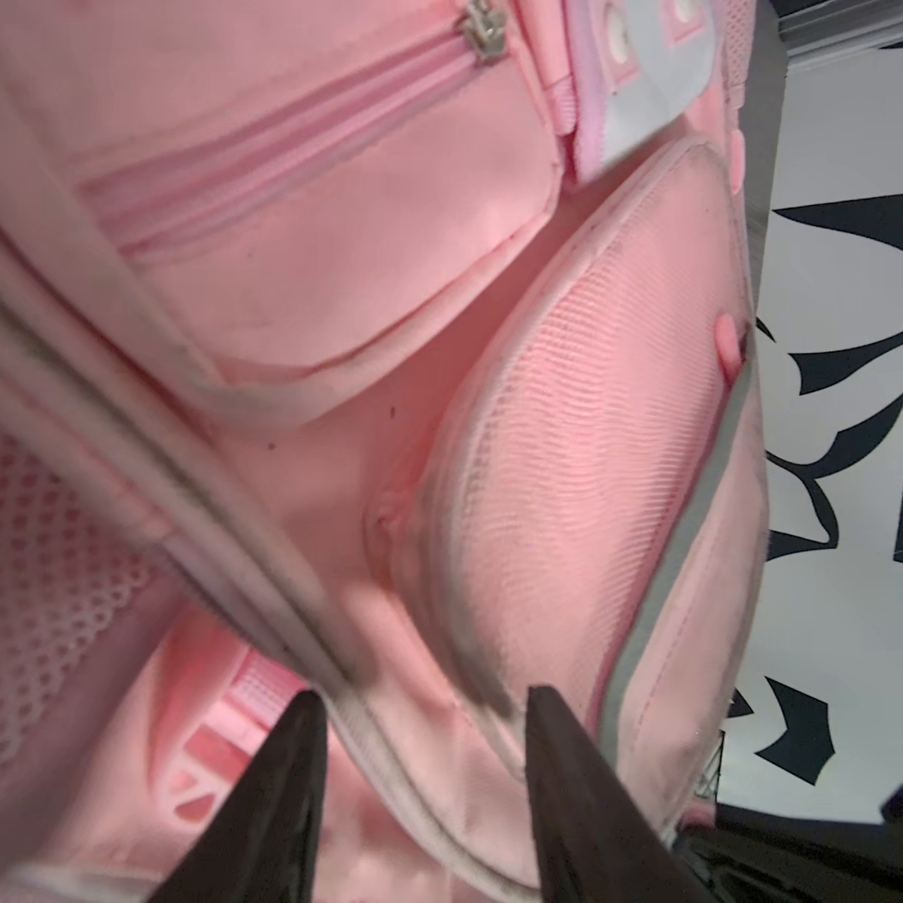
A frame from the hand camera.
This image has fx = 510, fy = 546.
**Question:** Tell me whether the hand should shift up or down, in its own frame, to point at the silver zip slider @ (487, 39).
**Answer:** up

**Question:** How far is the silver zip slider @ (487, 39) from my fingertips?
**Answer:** 5.0 in

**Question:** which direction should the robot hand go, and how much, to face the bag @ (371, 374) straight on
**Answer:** left: 0.3 in and up: 2.2 in

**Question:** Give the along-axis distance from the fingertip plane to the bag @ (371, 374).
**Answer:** 0.9 in

